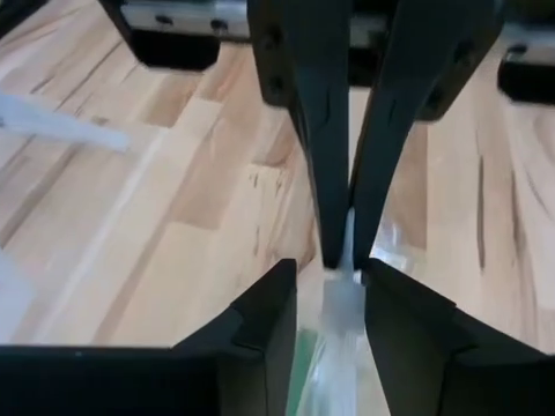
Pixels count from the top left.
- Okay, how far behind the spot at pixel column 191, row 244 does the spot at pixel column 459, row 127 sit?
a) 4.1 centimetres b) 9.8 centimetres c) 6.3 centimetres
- b
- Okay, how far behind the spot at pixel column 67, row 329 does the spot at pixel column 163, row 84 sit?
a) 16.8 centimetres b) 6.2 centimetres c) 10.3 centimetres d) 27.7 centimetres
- a
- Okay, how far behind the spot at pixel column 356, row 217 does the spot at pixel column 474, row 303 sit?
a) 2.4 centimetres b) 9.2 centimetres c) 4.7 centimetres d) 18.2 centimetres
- d
